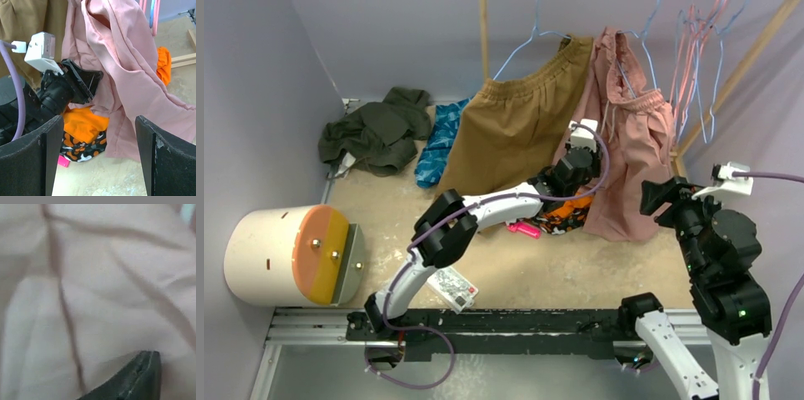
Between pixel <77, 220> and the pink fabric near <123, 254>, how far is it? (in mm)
17 mm
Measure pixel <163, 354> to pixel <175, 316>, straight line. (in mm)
15 mm
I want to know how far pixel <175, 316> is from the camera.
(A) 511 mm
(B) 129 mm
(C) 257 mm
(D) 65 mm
B
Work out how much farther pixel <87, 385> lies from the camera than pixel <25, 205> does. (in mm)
21 mm
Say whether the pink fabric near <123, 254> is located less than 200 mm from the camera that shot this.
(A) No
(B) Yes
B
